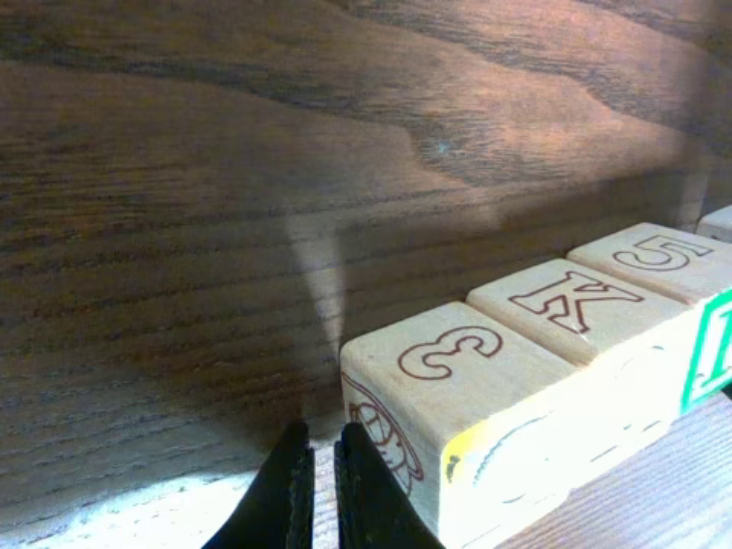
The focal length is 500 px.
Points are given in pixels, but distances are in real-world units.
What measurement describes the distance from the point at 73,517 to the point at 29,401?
24 mm

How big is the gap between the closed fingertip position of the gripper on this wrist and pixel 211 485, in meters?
0.020

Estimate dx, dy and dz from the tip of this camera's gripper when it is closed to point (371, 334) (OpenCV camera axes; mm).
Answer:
(11, -22, 1)

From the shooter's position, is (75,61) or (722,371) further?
(722,371)

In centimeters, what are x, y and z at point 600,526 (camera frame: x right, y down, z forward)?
(8.5, 9.2, 18.7)

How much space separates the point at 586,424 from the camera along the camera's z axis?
0.089m

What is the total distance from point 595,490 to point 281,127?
0.165 metres

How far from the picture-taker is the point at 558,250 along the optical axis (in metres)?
0.119

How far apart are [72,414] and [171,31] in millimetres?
57

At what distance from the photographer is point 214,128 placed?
6.9 centimetres

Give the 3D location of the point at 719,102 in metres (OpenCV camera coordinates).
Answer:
(0.089, -0.044, 0.133)

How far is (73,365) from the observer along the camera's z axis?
6.9 cm

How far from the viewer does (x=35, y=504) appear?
0.072m

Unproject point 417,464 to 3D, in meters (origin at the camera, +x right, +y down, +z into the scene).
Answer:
(0.008, 0.029, 0.077)

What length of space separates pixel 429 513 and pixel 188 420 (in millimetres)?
42

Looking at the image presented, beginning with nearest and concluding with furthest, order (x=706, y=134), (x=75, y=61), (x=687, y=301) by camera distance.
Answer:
(x=75, y=61)
(x=687, y=301)
(x=706, y=134)

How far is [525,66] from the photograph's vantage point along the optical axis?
95 millimetres

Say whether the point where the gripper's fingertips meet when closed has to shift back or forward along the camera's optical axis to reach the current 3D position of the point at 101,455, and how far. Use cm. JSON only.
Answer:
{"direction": "back", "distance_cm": 1.9}

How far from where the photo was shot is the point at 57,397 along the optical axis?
2.71 inches

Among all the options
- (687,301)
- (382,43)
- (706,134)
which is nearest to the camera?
(382,43)

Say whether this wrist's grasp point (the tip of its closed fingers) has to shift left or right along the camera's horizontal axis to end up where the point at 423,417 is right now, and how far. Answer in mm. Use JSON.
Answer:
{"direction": "right", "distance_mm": 18}

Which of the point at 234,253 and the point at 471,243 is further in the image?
the point at 471,243

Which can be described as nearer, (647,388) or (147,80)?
(147,80)

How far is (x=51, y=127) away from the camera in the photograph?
58mm

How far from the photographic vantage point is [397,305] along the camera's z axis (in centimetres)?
9.8

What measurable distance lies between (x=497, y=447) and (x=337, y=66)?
2.48 inches

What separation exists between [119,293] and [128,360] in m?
0.011
